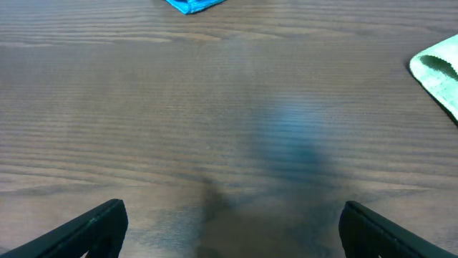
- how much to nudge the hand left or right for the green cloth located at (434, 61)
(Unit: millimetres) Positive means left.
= -200
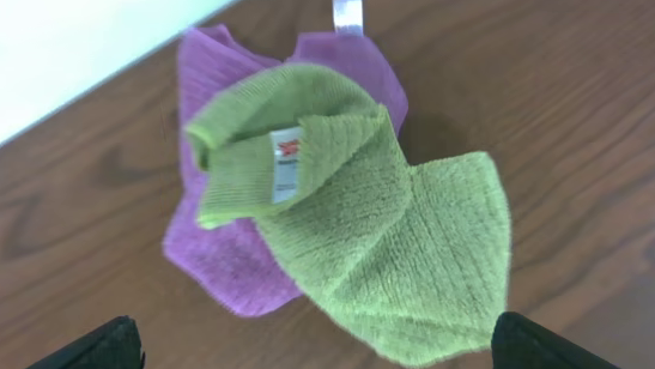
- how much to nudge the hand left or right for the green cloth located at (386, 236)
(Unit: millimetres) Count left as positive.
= -39
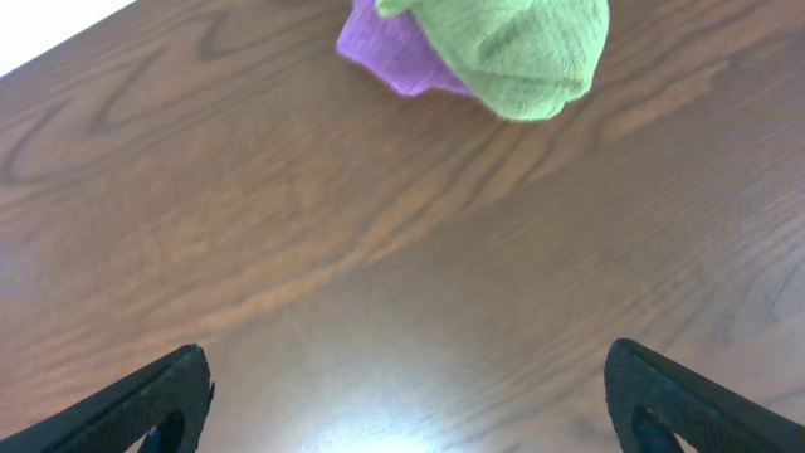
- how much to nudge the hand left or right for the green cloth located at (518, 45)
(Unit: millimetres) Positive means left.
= -81
